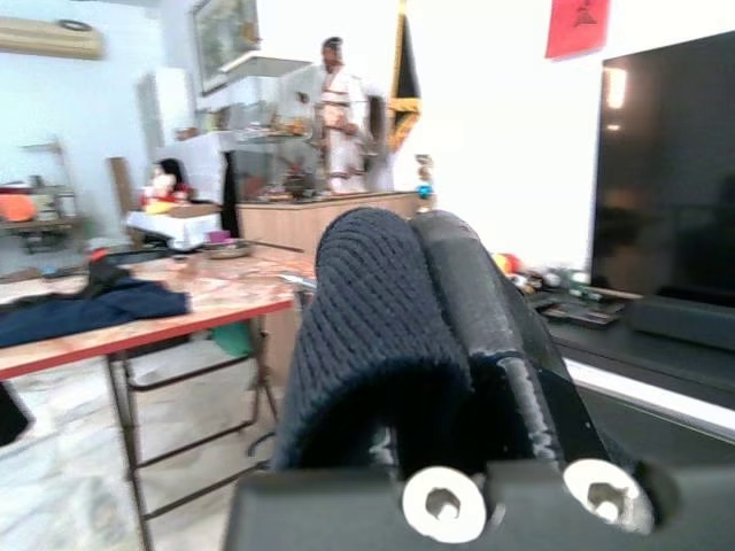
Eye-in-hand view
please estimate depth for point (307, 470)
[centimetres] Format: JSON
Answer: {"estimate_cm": 6.5}
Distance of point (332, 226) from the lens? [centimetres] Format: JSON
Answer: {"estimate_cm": 8.5}
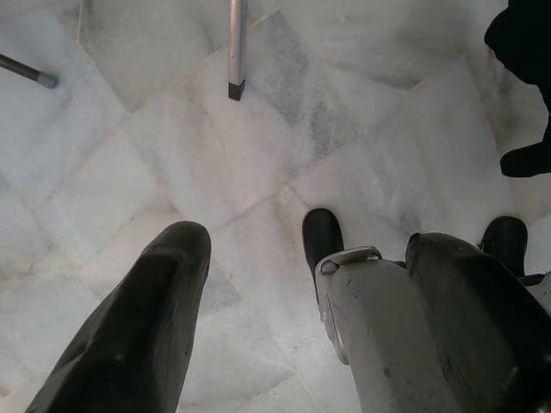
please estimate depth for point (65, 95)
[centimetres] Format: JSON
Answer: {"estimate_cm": 65.8}
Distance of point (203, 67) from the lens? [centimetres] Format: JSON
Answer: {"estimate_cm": 63.2}
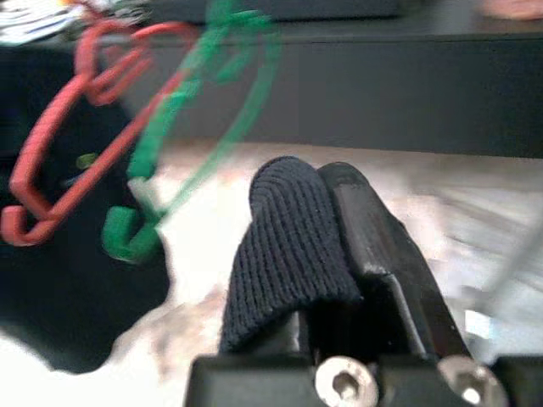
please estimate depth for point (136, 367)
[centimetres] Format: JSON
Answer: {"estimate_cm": 84.4}
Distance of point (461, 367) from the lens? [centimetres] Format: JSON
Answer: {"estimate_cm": 6.1}
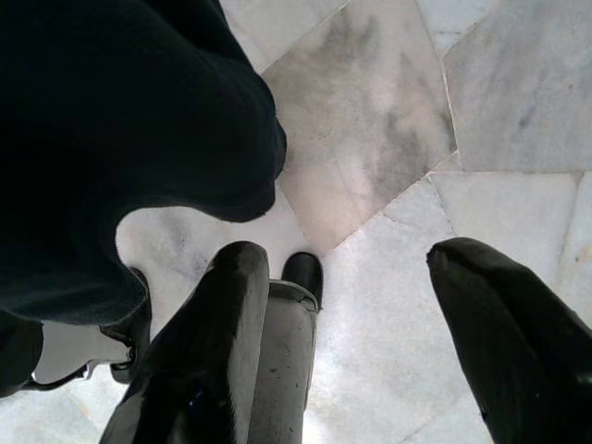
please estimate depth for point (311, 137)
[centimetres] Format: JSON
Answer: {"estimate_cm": 64.1}
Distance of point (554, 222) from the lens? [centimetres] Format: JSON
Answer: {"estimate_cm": 62.2}
